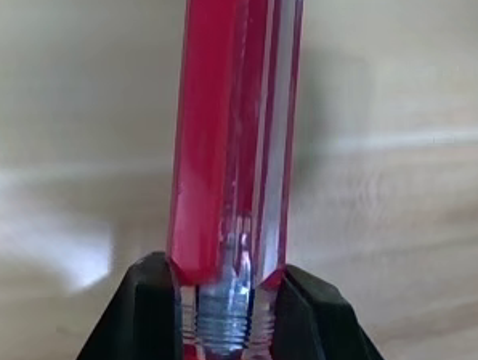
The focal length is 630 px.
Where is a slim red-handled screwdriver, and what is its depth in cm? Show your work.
Pixel: (236, 134)
Opposite edges: (172, 195), (287, 203)
Apparent size = sqrt((287 - 172)^2 + (203 - 195)^2) = 115 px
Real size ≈ 2.2 cm
Depth = focal length * real size / apparent size = 630 * 2.2 / 115 = 12.1 cm
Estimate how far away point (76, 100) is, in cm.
15.6
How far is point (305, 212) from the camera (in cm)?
16.3
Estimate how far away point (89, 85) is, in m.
0.16
